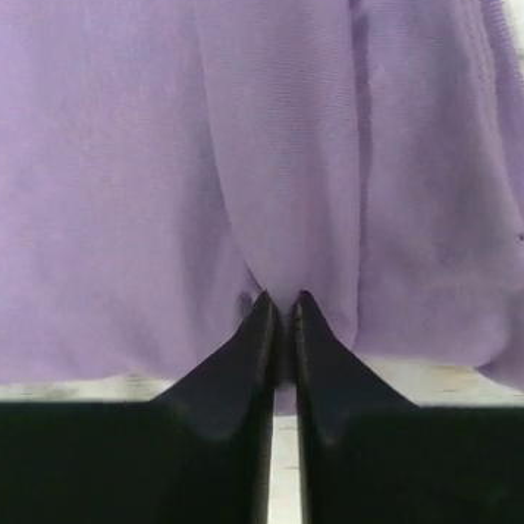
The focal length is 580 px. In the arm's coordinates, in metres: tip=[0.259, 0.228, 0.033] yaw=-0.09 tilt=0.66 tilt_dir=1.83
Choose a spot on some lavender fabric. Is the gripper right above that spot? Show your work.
Lavender fabric: pixel (125, 100)
Spot straight below the gripper: (292, 295)
Error right in the picture ≈ -0.045 m
Error up in the picture ≈ 0.051 m
Picture right, in the arm's axes = (cos(yaw), sin(yaw)) = (cos(-0.09), sin(-0.09)) = (0.996, -0.090)
Picture up, in the arm's axes = (-sin(yaw), cos(yaw)) = (0.090, 0.996)
Move = error right · picture right + error up · picture up = -0.045 · (0.996, -0.090) + 0.051 · (0.090, 0.996) = (-0.040, 0.055) m
New position = tip + move = (0.259, 0.228) + (-0.040, 0.055) = (0.219, 0.283) m
Distance to move = √((-0.040)² + 0.055²) = 0.068 m
Lined up (within 0.02 m)? 0.068 ≥ 0.02, so no
